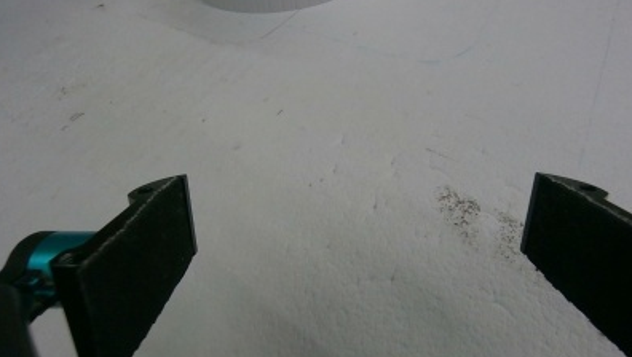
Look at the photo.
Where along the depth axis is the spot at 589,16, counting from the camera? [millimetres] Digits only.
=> 224
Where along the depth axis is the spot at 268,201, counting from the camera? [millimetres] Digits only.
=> 162
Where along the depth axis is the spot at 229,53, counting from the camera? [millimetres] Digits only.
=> 236
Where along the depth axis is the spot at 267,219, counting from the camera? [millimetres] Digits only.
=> 157
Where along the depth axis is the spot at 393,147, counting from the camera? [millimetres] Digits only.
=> 174
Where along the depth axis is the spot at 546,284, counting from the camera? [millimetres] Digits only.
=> 129
